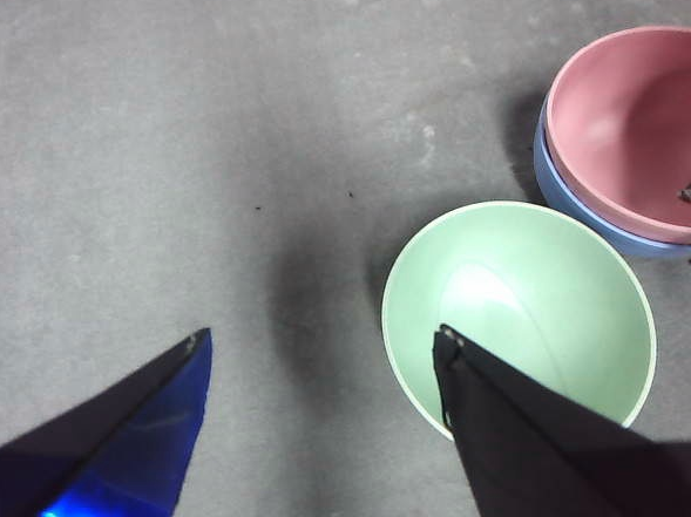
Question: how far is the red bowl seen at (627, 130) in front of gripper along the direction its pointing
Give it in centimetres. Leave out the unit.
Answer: 29.5

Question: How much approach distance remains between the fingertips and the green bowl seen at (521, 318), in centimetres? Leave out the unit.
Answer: 20.6

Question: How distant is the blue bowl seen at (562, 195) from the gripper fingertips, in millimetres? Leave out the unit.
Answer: 265

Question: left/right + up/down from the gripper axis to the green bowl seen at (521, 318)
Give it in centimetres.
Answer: right: 13.4, then down: 10.8

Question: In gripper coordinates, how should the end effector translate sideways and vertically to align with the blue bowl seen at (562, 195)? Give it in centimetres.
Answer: right: 15.3, then down: 2.4

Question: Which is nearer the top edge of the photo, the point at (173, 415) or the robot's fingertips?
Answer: the robot's fingertips

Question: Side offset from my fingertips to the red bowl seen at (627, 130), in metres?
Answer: right: 0.230

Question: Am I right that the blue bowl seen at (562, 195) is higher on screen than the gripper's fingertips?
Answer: yes

